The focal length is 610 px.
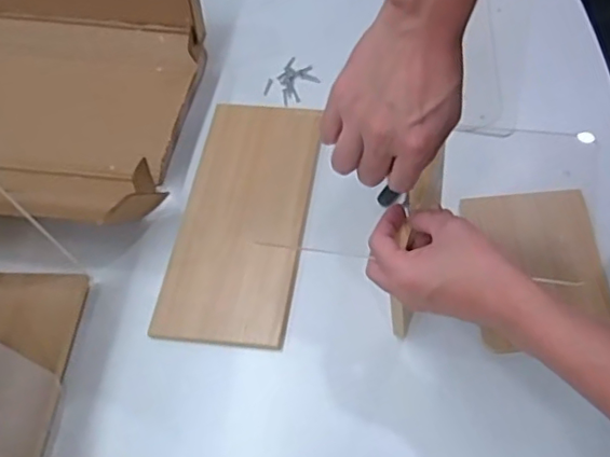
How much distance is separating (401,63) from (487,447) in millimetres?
430

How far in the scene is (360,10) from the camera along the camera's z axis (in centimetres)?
94.0

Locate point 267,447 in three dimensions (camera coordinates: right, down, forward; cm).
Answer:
(-3.8, 23.5, 65.7)

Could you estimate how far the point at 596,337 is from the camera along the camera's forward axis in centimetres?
38.2

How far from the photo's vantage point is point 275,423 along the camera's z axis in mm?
668

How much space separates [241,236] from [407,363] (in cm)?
26.2

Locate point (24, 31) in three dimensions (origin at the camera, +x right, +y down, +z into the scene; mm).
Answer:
(-417, -296, 981)

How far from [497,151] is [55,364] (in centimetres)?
60.2

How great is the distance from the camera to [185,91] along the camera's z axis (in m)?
0.893

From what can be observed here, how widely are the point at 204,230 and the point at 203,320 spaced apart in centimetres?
12.6

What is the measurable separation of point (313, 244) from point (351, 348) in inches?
5.42

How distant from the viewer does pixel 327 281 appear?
724 millimetres

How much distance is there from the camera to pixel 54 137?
890 mm

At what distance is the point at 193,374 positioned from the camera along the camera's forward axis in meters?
0.701

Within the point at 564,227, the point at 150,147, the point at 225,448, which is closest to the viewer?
the point at 225,448

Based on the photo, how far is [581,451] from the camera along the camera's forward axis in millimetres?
618

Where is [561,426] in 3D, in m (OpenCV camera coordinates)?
(0.281, 0.217, 0.633)

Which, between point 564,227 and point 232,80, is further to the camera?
point 232,80

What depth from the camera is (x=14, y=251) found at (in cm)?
79.9

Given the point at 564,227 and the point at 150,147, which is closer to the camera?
the point at 564,227

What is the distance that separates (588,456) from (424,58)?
0.467 meters

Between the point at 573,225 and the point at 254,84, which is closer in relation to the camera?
the point at 573,225

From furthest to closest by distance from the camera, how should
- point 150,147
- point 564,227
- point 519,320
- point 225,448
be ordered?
point 150,147, point 564,227, point 225,448, point 519,320
